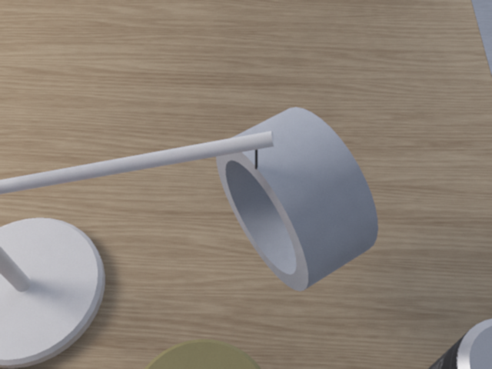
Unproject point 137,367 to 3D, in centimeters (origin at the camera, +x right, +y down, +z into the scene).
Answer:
(-7.7, 13.0, 38.7)

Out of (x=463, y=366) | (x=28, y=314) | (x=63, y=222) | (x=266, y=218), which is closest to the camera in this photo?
(x=463, y=366)

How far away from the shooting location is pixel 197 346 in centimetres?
25.6

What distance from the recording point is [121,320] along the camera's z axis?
40.5 centimetres

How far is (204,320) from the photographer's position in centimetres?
40.5

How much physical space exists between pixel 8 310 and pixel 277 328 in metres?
0.197

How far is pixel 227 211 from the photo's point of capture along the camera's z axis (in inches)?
17.88

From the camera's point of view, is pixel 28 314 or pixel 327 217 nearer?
pixel 327 217

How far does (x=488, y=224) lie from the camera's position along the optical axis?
0.445 metres

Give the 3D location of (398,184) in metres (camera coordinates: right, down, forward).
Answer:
(0.131, 0.000, 0.466)

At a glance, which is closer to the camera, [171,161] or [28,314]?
[171,161]

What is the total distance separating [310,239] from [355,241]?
32 millimetres

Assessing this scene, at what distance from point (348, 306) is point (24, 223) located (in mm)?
262

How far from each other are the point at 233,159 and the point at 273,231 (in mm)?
71

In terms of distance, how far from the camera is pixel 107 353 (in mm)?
392

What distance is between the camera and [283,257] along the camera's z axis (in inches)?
13.59

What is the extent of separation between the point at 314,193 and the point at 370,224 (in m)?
0.041

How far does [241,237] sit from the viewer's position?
44.1 centimetres

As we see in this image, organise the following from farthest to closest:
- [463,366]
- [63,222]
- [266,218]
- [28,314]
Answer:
[63,222] → [28,314] → [266,218] → [463,366]

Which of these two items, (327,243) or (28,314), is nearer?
(327,243)

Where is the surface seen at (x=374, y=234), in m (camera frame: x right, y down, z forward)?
(0.072, 0.028, 0.304)

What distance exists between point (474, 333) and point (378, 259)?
0.166 meters

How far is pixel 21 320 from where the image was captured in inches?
15.41
